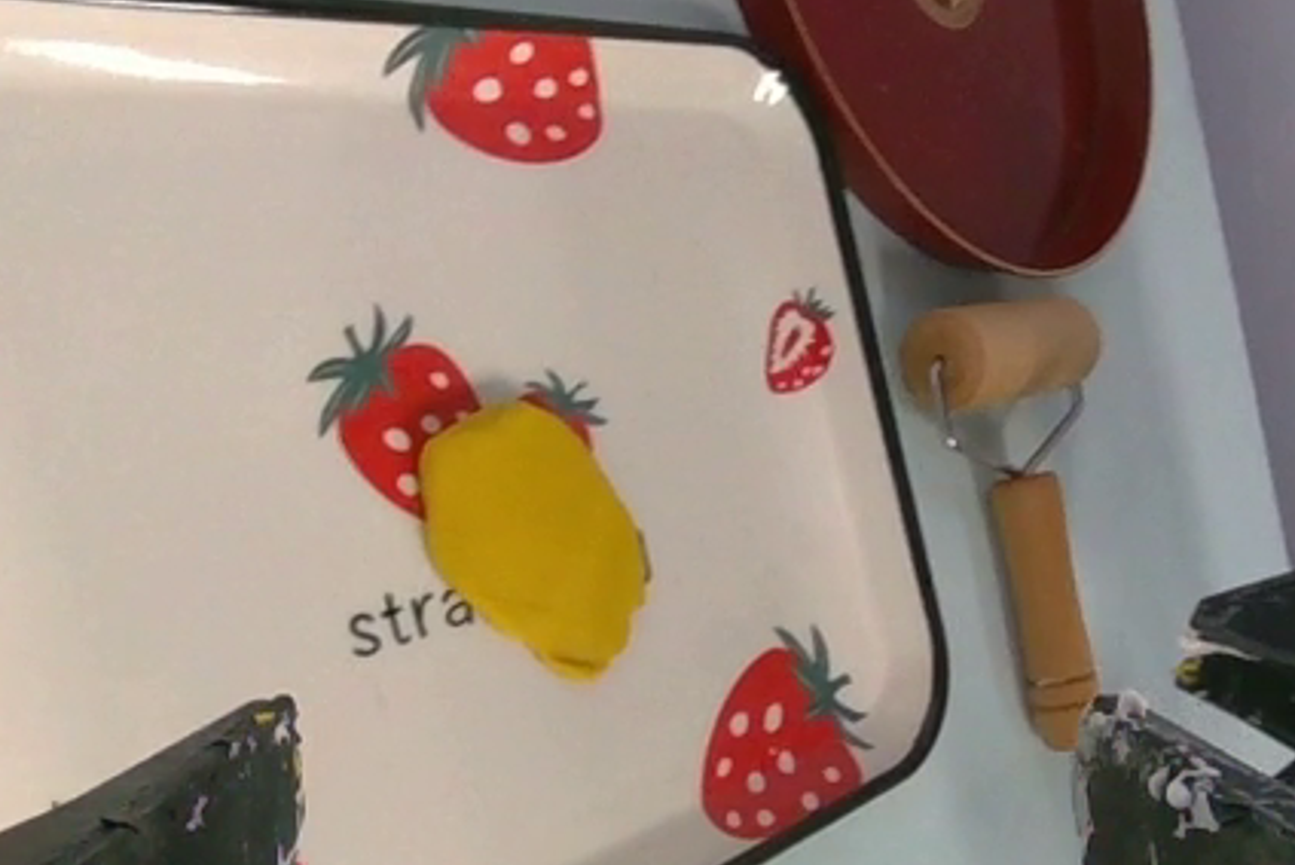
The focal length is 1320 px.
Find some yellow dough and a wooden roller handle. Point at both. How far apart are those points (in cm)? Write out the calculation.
Yellow dough: at (529, 524), depth ≈ 37.3 cm
Wooden roller handle: at (1033, 539), depth ≈ 54.0 cm
Gap in the image plane ≈ 18.6 cm
Depth gap = 54.0 − 37.3 = 16.7 cm
Total distance = √(gap in the image plane² + depth gap²) = √(18.6² + 16.7²) = 25.0 cm
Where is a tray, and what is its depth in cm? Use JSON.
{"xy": [196, 218], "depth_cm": 32.2}
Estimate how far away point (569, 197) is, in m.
0.41
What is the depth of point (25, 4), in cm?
28.9
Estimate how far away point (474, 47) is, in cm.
37.8
